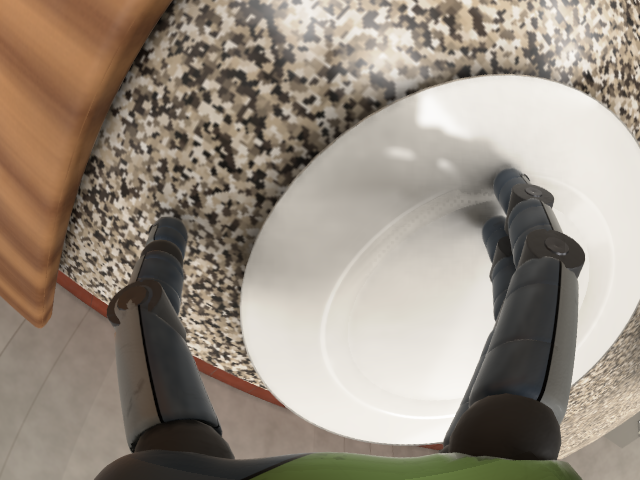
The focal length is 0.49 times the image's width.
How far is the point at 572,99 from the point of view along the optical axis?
9.1 centimetres

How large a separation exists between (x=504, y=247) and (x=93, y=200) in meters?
0.201

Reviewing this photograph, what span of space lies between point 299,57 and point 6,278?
25.7 centimetres

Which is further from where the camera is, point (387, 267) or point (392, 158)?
point (387, 267)

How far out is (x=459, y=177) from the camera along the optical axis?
116mm

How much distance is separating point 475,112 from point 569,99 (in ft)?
0.157

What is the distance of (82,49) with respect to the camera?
77mm

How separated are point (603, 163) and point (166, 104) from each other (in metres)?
0.205

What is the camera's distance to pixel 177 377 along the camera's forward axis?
60mm

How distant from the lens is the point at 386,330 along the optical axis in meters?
0.172

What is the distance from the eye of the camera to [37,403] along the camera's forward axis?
3.160 feet

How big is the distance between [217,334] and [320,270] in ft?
0.335

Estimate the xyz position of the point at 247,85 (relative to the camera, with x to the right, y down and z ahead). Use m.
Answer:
(-0.029, -0.061, 0.111)

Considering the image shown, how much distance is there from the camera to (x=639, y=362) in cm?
24.8

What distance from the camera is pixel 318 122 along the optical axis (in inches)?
4.70

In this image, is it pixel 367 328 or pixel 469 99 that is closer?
pixel 469 99

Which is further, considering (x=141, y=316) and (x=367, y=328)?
(x=367, y=328)

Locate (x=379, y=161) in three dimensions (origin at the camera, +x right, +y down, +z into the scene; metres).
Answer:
(0.023, -0.030, 0.114)

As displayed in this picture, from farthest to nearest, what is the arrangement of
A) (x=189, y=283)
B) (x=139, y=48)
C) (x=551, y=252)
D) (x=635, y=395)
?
(x=635, y=395) → (x=189, y=283) → (x=139, y=48) → (x=551, y=252)

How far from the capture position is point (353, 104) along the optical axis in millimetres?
115

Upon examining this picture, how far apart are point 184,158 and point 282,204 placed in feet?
0.170

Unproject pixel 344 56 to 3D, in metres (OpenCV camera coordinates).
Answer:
(0.009, -0.070, 0.104)

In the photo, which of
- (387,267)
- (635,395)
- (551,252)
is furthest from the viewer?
(635,395)
